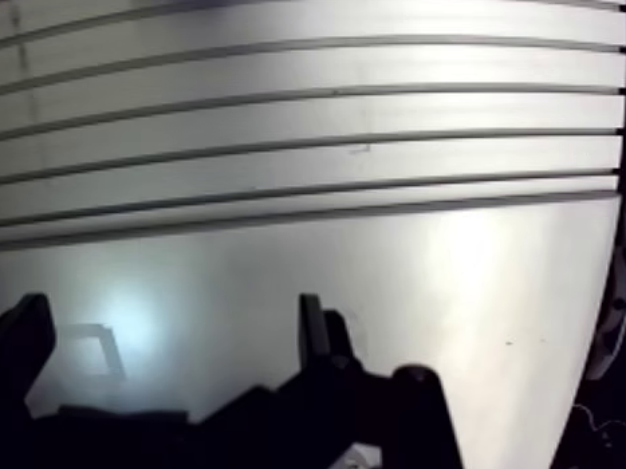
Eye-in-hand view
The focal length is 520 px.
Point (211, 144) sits 51 cm from the camera.
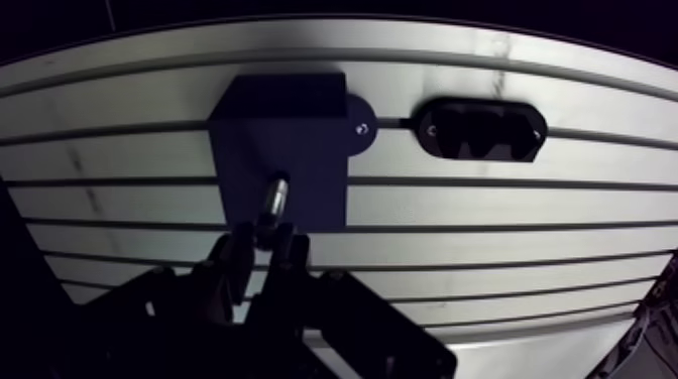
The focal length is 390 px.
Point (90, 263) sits 37 cm from the camera.
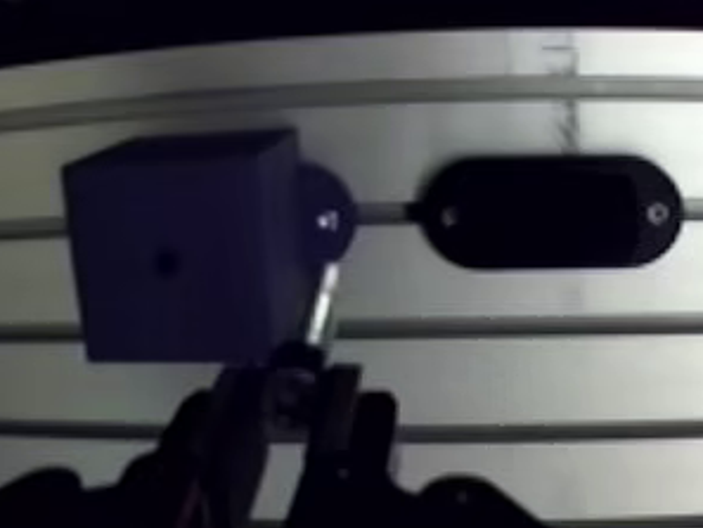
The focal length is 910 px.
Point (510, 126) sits 36 cm from the camera.
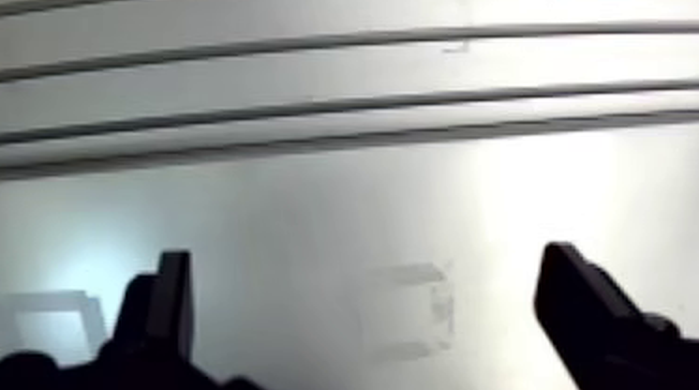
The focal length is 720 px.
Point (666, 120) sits 57 cm from the camera.
